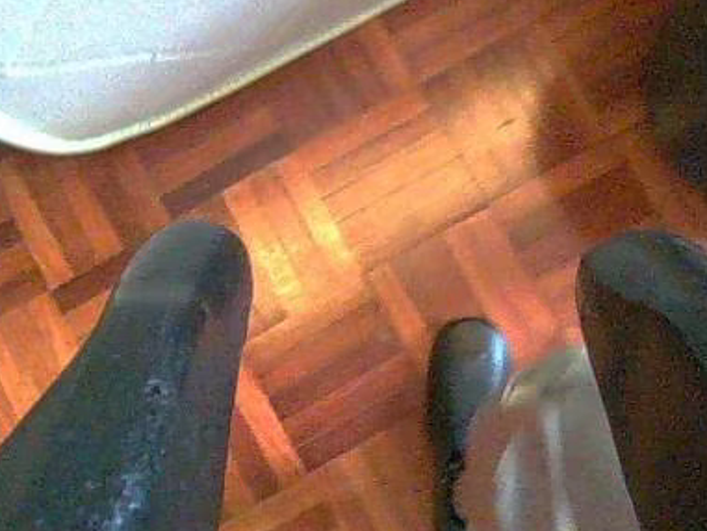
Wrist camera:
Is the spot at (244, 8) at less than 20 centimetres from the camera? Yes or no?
no
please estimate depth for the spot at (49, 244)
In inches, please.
26 inches
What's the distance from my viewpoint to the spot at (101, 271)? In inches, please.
26 inches
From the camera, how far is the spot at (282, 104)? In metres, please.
0.66 metres
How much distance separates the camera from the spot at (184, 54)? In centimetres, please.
52 centimetres
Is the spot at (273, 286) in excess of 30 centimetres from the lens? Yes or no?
yes
